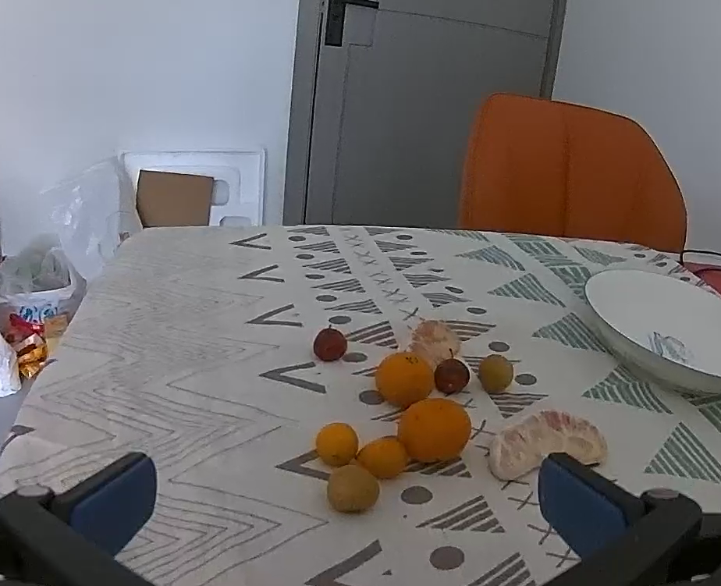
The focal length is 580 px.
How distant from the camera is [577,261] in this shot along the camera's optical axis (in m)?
0.675

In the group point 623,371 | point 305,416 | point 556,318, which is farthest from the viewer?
point 556,318

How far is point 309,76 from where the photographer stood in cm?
171.1

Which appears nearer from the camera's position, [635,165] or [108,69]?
[635,165]

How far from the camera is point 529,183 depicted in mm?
953

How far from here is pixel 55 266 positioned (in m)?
1.593

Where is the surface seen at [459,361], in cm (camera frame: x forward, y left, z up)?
(41.2, -7.1, -4.9)

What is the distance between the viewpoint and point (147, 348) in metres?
0.414

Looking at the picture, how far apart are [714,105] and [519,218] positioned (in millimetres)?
692

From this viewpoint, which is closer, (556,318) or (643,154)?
(556,318)

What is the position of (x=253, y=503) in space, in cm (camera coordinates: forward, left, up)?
(29.4, 5.7, -11.2)

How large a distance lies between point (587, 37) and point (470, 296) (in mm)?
1506

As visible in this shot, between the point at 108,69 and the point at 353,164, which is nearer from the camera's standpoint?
the point at 108,69

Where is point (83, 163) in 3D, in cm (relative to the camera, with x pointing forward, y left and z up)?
(167.8, 87.7, 42.1)

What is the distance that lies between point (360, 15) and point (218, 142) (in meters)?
0.594

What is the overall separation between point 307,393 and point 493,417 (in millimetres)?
129

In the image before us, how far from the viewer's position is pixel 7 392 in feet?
4.495

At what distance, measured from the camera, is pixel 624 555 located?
2.82 inches

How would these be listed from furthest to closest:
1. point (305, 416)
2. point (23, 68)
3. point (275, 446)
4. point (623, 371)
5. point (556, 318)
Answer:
point (23, 68) > point (556, 318) > point (623, 371) > point (305, 416) > point (275, 446)

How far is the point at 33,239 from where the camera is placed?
1699 mm

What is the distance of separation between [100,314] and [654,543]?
459 millimetres

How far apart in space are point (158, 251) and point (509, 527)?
443 millimetres

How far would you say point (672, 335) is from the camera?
519 mm
